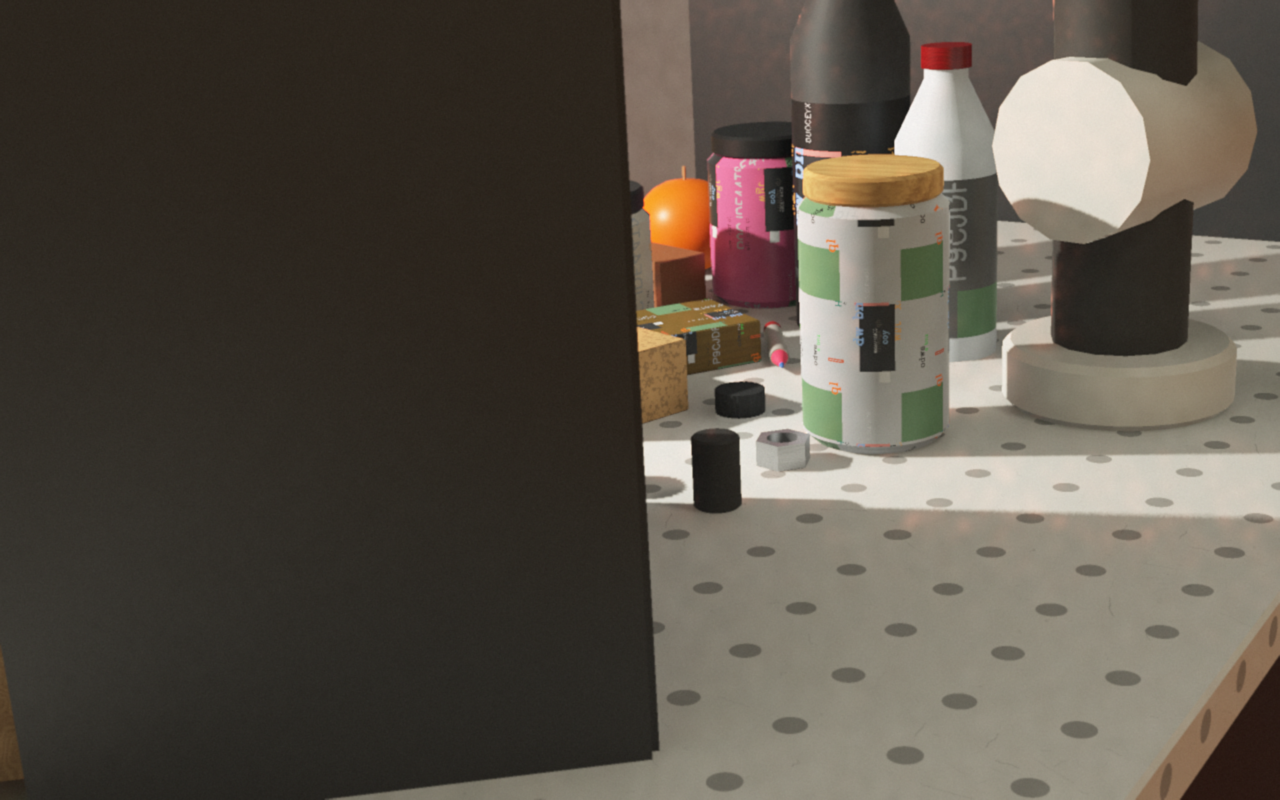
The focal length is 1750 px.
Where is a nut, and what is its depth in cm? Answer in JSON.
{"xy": [783, 450], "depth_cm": 88.9}
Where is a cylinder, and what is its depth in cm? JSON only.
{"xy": [716, 470], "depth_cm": 83.3}
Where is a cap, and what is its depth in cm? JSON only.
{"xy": [740, 399], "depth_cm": 97.5}
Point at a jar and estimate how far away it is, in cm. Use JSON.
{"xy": [752, 215], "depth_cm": 118.5}
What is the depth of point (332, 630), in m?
0.583
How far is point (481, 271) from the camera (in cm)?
55.6
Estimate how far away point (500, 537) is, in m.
0.583
